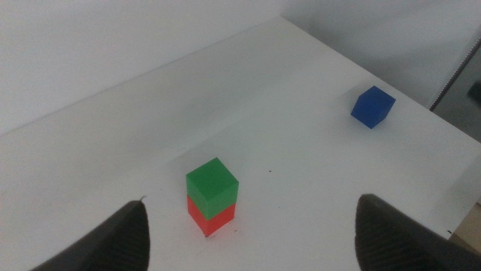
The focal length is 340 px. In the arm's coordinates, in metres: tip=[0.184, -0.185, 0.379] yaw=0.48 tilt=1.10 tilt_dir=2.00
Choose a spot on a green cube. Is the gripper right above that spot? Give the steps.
Green cube: at (213, 184)
Where the gripper would land: below the image
Offset right in the image ≈ -0.018 m
Offset up in the image ≈ 0.183 m
Image right, in the arm's axes = (cos(yaw), sin(yaw)) = (cos(0.48), sin(0.48)) = (0.887, 0.462)
Image up, in the arm's axes = (-sin(yaw), cos(yaw)) = (-0.462, 0.887)
Move = offset right * image right + offset up * image up = -0.018 * (0.887, 0.462) + 0.183 * (-0.462, 0.887) = (-0.101, 0.154) m
New position = tip + move = (0.184, -0.185) + (-0.101, 0.154) = (0.083, -0.031) m
Length of the move = sqrt((-0.101)^2 + 0.154^2) = 0.184 m
Lined up (within 0.02 m)? 0.184 >= 0.02, so no
